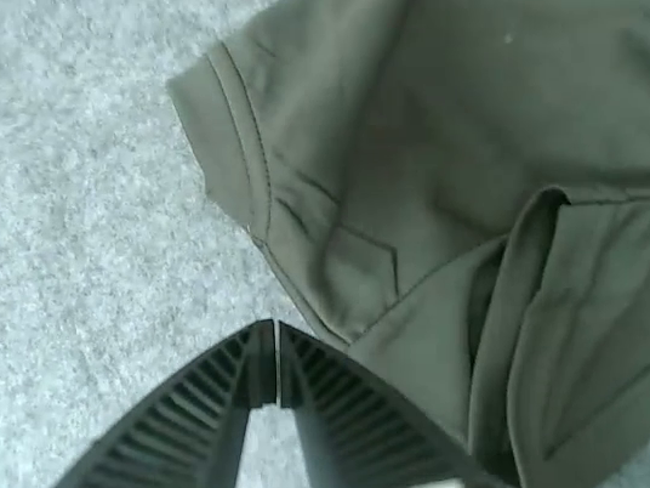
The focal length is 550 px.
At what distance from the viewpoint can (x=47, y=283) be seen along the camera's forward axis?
23.3 cm

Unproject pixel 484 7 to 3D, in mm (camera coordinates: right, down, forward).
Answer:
(60, -88, 208)

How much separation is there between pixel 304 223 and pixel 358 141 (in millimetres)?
35

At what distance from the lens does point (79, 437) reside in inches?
9.16

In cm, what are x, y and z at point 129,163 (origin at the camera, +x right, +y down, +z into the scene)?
(-8.3, -3.4, 22.9)

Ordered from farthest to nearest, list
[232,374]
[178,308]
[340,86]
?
[178,308] → [340,86] → [232,374]

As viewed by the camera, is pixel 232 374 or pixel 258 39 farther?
pixel 258 39

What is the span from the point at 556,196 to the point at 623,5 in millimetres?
79

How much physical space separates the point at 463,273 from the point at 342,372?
9.3 cm

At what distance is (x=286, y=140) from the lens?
0.617 feet

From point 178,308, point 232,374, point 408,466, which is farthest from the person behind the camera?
point 178,308

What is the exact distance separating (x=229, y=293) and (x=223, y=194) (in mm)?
41

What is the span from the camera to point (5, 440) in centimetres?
23.8

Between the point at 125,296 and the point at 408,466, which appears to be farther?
the point at 125,296

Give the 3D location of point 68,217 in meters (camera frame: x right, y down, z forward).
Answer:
(-0.110, -0.011, 0.231)

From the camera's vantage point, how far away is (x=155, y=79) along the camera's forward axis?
0.748ft

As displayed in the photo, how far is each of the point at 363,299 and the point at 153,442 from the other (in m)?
0.115

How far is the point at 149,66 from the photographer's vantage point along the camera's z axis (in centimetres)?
22.9

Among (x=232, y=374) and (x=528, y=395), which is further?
(x=528, y=395)

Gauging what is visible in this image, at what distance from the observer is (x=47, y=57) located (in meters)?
0.235

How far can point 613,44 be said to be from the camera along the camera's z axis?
0.667ft

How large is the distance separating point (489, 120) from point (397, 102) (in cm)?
3.3

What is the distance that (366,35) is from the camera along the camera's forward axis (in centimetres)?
18.2
